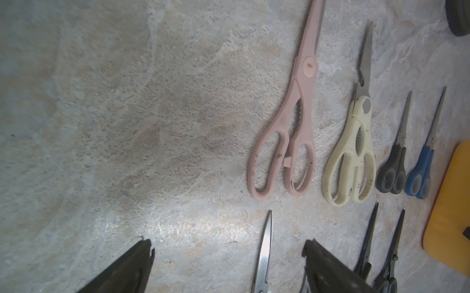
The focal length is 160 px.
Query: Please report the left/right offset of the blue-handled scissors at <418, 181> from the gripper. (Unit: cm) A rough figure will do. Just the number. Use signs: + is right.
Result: 30
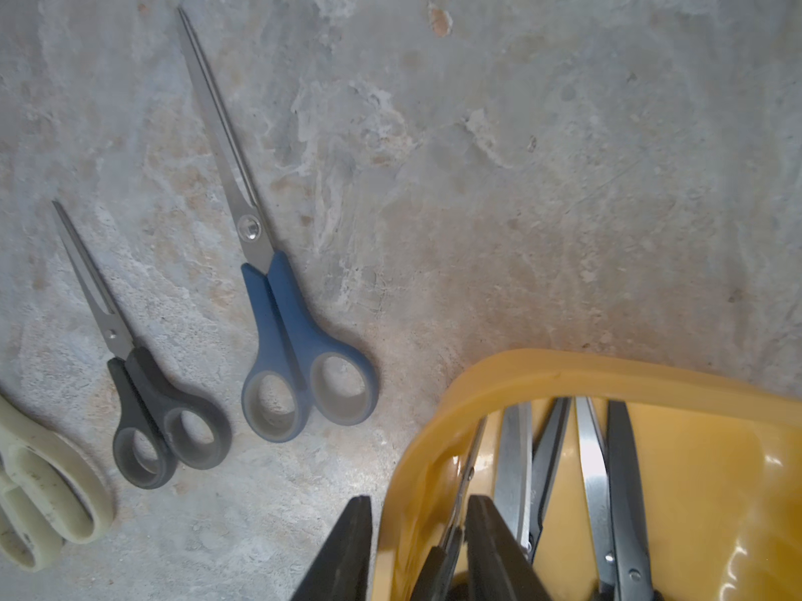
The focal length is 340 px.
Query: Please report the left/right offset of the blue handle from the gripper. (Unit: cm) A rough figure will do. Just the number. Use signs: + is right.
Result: -6
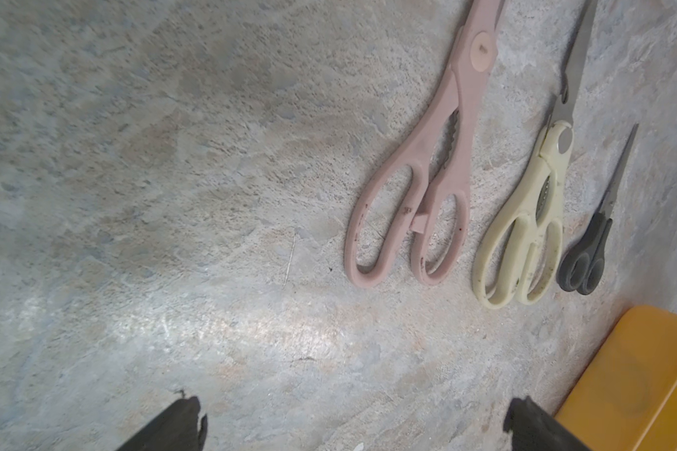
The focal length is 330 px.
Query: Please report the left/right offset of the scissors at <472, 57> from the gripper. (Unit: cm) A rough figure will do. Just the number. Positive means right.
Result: 6
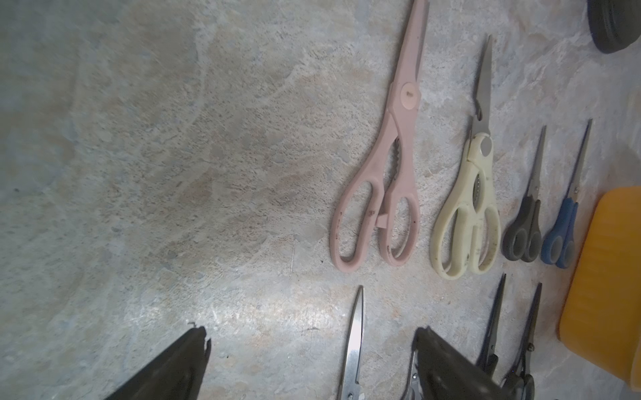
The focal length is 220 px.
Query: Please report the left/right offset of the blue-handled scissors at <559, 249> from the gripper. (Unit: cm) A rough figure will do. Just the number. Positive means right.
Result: 29
